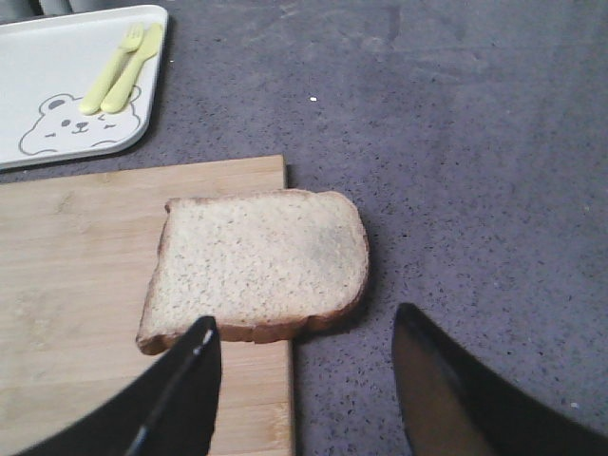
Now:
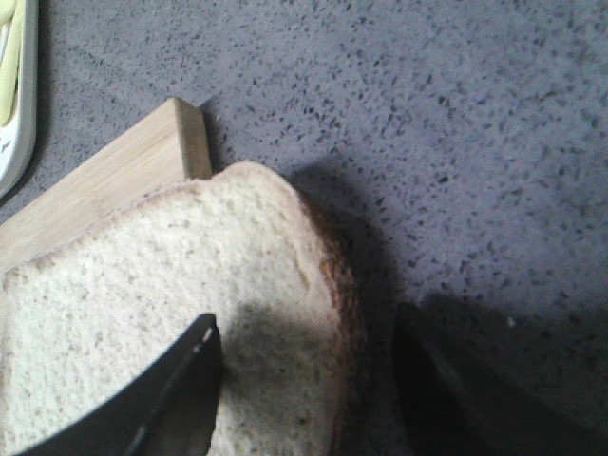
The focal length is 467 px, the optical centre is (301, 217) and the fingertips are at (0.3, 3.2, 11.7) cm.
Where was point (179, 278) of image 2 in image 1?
[292, 226]
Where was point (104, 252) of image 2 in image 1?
[247, 206]
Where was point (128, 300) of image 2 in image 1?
[261, 228]
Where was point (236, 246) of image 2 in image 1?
[324, 221]
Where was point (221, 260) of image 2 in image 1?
[316, 225]
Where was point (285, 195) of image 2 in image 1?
[351, 209]
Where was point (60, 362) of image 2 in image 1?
[210, 246]
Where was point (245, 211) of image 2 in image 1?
[331, 209]
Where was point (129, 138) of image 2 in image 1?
[245, 162]
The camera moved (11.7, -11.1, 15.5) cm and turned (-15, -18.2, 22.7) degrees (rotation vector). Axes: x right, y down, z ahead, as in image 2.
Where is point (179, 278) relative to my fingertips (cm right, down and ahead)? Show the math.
Match in image 1: (292, 226)
Lens distortion: small
Corrected for the turn = (292, 226) rotated by (15, 18.2, -22.7) degrees = (422, 73)
Disparity in x = 422 - 179 = 243 px
Pixels from centre = 422 - 301 = 121 px
Depth = (focal length * move right - pixels from centre * move ahead) / disparity = (467 * 11.7 - 121 * 15.5) / 243 = (5463.9 - 1875.5) / 243 = 3588.4 / 243 = 14.8 cm
Right of the camera = (x - centre x) * depth / focal length = (179 - 301) * 14.8 / 467 = -3.9 cm
Down from the camera = (y - centre y) * depth / focal length = (278 - 217) * 14.8 / 467 = 1.9 cm
Offset = (right, down, depth) - fingertips = (-3.9, 1.9, 14.8) - (0.3, 3.2, 11.7) = (-4.2, -1.3, 3.1) cm
Would the fingertips close on that exact spot? no
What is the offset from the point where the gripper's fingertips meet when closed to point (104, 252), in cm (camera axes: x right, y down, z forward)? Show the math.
Match in image 1: (247, 206)
Lens distortion: small
Corrected for the turn = (247, 206) rotated by (15, 18.2, -22.7) degrees = (369, 74)
Disparity in x = 369 - 104 = 265 px
Pixels from centre = 369 - 301 = 68 px
Depth = (focal length * move right - pixels from centre * move ahead) / disparity = (467 * 11.7 - 68 * 15.5) / 265 = (5463.9 - 1054) / 265 = 4409.9 / 265 = 16.6 cm
Right of the camera = (x - centre x) * depth / focal length = (104 - 301) * 16.6 / 467 = -7.0 cm
Down from the camera = (y - centre y) * depth / focal length = (252 - 217) * 16.6 / 467 = 1.2 cm
Offset = (right, down, depth) - fingertips = (-7.0, 1.2, 16.6) - (0.3, 3.2, 11.7) = (-7.3, -2.0, 4.9) cm
Would the fingertips close on that exact spot? no
